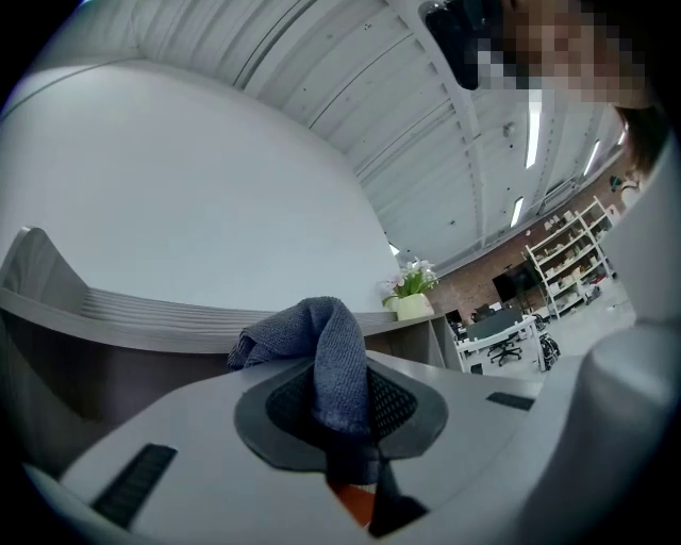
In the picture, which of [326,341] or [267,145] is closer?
[326,341]

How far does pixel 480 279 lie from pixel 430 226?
96.31 inches

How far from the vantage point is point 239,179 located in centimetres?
31.7

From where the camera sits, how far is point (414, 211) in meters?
2.357

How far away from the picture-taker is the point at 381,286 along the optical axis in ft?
1.801

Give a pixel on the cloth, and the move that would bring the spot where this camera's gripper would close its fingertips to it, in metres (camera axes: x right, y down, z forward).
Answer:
[329, 357], offset (-0.012, -0.008, -0.029)

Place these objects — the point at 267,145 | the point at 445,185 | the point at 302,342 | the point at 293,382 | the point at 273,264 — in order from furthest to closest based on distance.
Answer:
1. the point at 445,185
2. the point at 267,145
3. the point at 273,264
4. the point at 302,342
5. the point at 293,382

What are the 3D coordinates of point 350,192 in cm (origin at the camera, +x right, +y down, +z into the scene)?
(7.9, -47.6, 88.0)

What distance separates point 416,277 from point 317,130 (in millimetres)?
1554

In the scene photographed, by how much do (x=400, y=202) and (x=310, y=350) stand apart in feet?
8.306

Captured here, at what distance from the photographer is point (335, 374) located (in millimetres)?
78

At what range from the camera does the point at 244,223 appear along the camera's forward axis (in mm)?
281

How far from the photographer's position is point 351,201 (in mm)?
796

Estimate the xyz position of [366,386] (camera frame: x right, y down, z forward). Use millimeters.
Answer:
(17, 64, 79)

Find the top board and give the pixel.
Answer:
(160,313)

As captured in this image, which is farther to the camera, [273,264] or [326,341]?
[273,264]

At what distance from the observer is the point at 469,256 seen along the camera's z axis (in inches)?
151.01

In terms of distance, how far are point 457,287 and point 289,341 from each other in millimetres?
5156

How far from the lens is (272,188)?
15.38 inches
